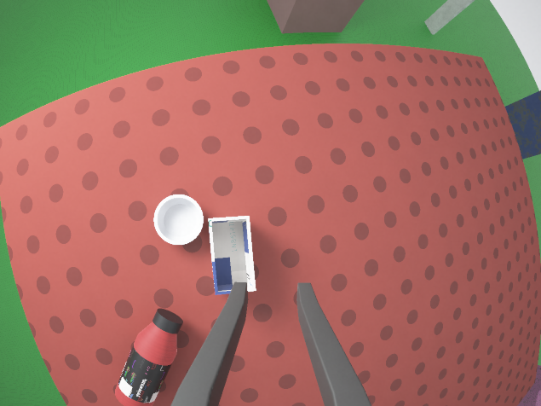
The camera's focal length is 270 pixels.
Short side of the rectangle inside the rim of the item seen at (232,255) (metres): 0.03 meters
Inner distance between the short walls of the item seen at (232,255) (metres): 0.07 meters
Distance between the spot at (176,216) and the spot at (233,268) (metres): 0.08 meters
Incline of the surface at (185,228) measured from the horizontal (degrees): 0°
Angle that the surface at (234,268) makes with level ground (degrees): 0°
